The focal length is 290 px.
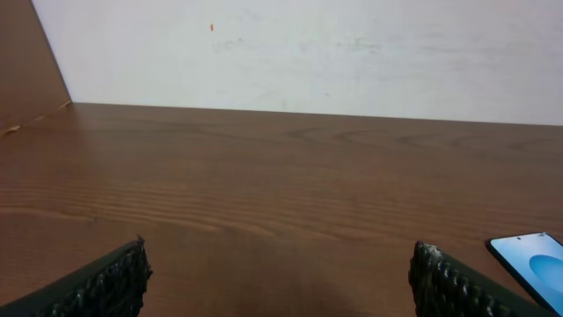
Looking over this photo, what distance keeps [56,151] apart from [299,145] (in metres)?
0.41

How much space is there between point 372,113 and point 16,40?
70.8cm

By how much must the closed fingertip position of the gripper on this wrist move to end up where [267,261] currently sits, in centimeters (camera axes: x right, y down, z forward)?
(-1.5, 7.1, 19.6)

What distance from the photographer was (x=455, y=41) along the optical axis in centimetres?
52.3

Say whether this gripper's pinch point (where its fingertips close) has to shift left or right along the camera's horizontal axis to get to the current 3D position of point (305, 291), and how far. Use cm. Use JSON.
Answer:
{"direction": "right", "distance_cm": 2.1}

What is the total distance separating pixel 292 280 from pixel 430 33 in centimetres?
49.8

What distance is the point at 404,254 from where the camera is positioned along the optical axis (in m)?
0.30

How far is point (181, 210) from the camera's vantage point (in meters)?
0.35

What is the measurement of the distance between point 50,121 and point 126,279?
0.66m

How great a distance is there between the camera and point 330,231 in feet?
1.08

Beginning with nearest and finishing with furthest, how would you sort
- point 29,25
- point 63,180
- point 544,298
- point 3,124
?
point 544,298 → point 63,180 → point 3,124 → point 29,25

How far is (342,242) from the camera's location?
1.027 ft

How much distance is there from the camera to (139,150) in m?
0.48

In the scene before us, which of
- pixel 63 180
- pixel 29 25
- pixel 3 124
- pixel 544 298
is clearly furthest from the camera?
pixel 29 25

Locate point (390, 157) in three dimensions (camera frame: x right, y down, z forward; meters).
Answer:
(0.174, -0.002, 0.468)

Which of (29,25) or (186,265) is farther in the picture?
(29,25)

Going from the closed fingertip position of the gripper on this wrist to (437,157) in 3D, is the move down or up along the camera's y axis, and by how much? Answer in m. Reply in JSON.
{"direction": "up", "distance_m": 0.036}

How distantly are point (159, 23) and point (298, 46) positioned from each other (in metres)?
0.28

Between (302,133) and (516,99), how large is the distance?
44.1 cm

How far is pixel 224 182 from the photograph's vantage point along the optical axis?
404mm

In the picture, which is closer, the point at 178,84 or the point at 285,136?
the point at 285,136

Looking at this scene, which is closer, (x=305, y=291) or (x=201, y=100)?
(x=305, y=291)

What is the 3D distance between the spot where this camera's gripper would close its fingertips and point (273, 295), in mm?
188

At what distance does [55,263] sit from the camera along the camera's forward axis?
0.932 ft

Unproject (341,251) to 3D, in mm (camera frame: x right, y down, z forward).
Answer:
(62, 99, 304)

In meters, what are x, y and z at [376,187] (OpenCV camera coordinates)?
(0.130, 0.040, 0.400)

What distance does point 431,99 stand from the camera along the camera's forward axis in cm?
58.2
